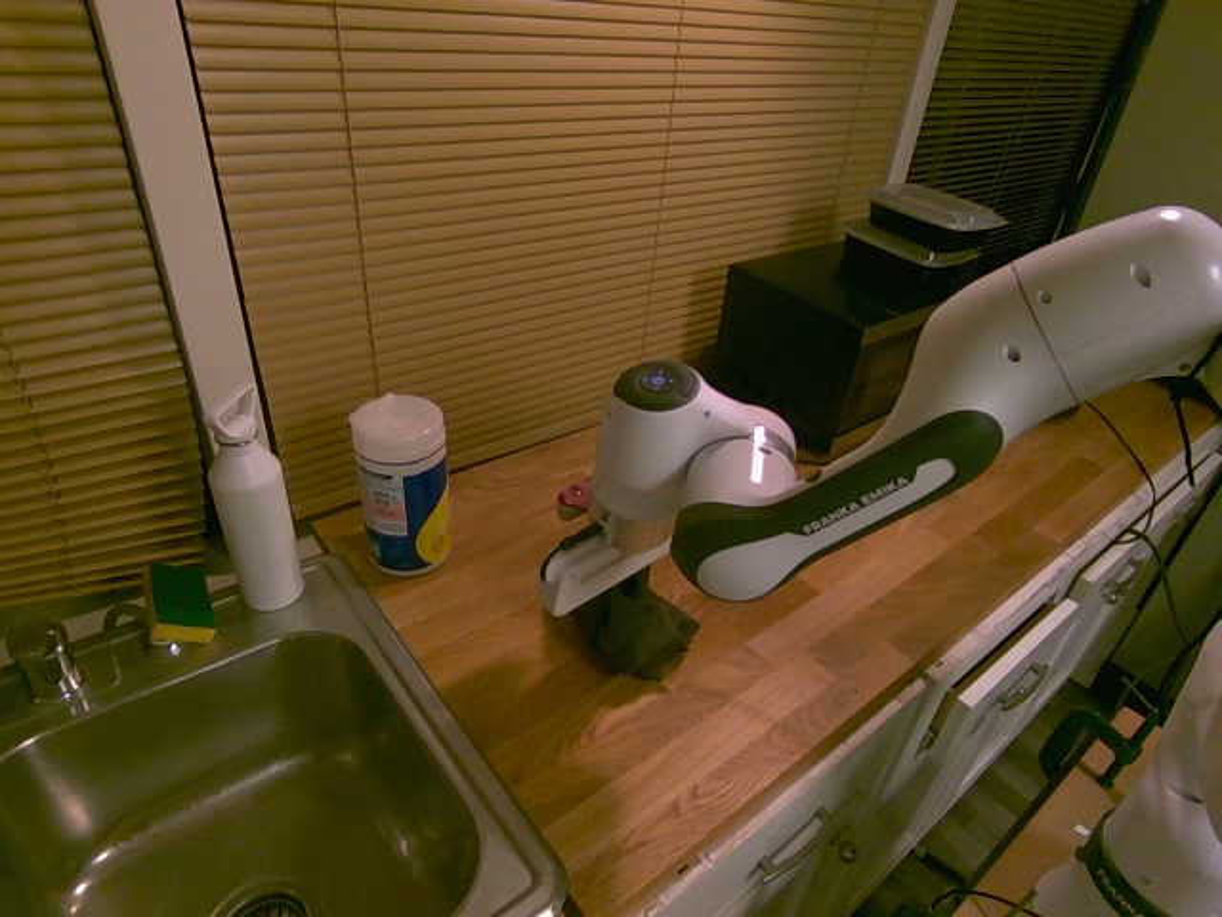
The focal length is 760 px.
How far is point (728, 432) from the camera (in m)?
0.638
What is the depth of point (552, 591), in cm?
73.1
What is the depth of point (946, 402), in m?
0.513
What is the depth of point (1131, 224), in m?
0.480
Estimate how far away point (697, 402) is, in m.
0.619
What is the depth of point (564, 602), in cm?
73.7
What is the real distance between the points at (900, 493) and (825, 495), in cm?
5.1
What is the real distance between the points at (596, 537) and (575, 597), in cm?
6.6
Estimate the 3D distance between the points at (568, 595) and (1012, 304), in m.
0.448
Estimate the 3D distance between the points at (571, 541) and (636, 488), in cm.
9.0
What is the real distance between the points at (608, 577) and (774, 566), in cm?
22.6
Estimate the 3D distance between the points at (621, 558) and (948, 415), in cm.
35.5
